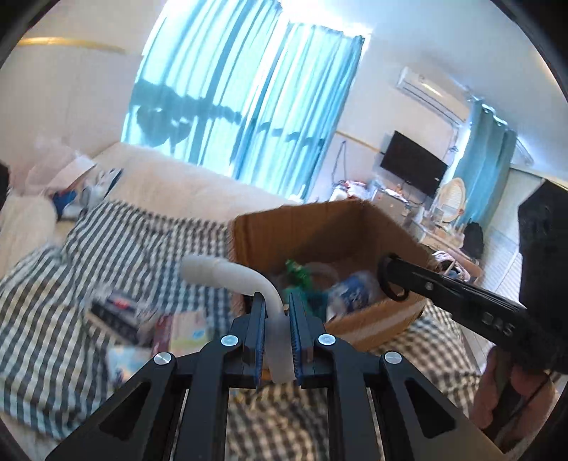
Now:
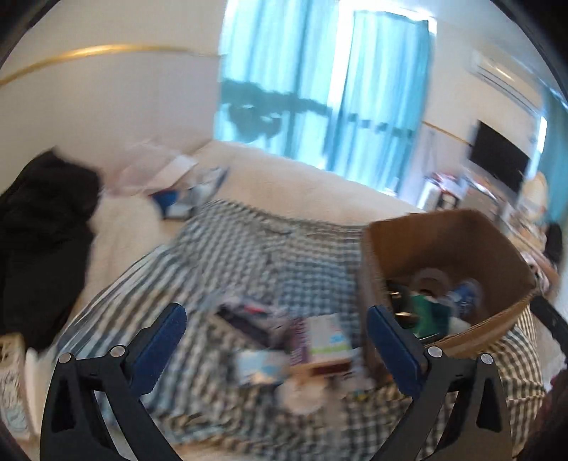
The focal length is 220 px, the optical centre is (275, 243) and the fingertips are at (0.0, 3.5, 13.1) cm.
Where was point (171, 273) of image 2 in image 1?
[51, 269]
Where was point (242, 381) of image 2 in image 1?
[112, 377]
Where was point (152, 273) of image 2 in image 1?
[36, 268]
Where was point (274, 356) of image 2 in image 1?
[142, 353]
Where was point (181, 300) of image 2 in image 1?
[57, 295]
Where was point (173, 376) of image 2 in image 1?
[51, 369]
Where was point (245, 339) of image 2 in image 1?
[117, 336]
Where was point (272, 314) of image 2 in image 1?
[140, 310]
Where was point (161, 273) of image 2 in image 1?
[43, 268]
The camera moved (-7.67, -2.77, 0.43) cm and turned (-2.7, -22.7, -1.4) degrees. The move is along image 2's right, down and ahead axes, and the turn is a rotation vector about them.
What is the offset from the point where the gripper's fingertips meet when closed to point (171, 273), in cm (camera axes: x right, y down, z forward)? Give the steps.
In image 1: (51, 269)
Lens distortion: too large to triangulate
Depth by eye ≈ 30.1 cm
Right of the camera ≈ -15.6 cm
Down from the camera ≈ 4.6 cm
From the fingertips = (right, down, depth) - fingertips = (-15.6, 4.6, 30.1) - (0.0, 3.5, 13.1) = (-15.6, 1.1, 17.0) cm
Between the fingers? no
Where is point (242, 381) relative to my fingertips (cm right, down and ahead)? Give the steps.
In image 1: (112, 377)
Lens distortion: too large to triangulate
Depth by eye ≈ 23.8 cm
Right of the camera ≈ -4.2 cm
Down from the camera ≈ 17.6 cm
From the fingertips = (right, down, depth) - fingertips = (-4.2, 17.6, 23.8) - (0.0, 3.5, 13.1) = (-4.2, 14.1, 10.7) cm
Between the fingers? no
